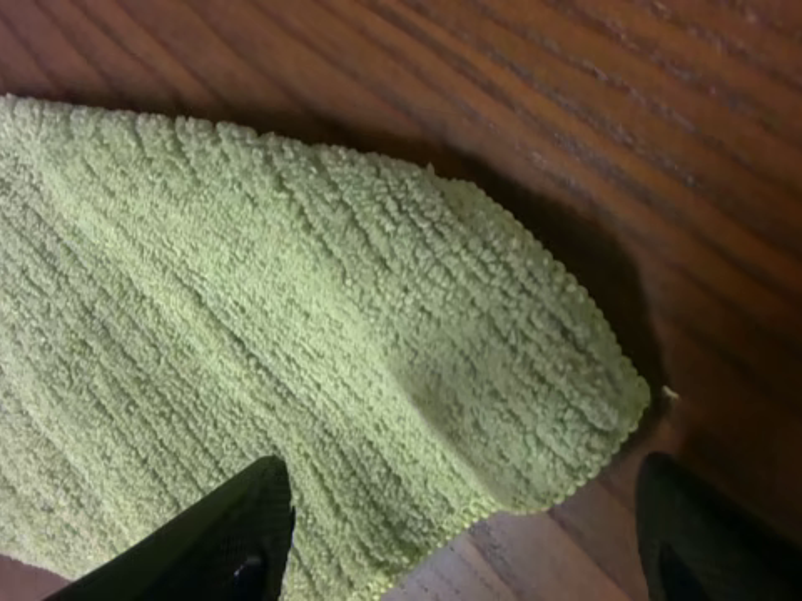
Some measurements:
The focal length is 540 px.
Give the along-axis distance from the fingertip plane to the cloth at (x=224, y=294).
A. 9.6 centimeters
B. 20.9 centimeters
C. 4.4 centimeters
C
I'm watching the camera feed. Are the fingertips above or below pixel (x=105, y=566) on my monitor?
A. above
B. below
A
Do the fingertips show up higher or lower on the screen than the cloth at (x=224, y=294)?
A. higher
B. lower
B
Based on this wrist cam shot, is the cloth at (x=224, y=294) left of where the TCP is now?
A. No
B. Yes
B
